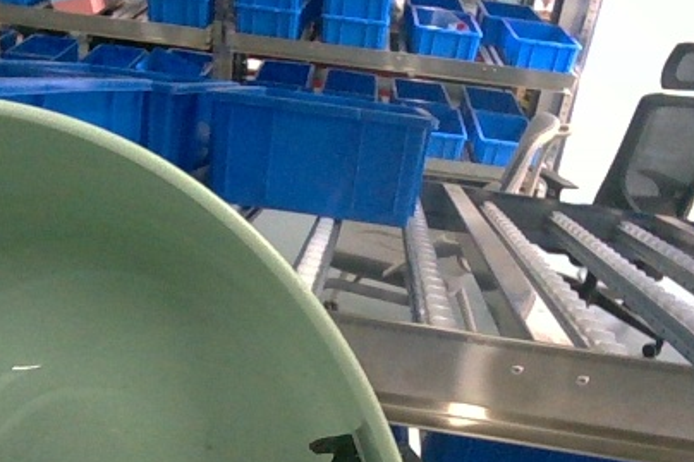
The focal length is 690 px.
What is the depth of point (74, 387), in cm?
12.0
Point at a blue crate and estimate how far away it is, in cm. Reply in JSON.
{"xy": [327, 155], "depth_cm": 103.1}
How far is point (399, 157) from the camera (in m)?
1.02
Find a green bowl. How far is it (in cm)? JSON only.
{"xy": [45, 385], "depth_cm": 12.0}
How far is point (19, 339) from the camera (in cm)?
12.1
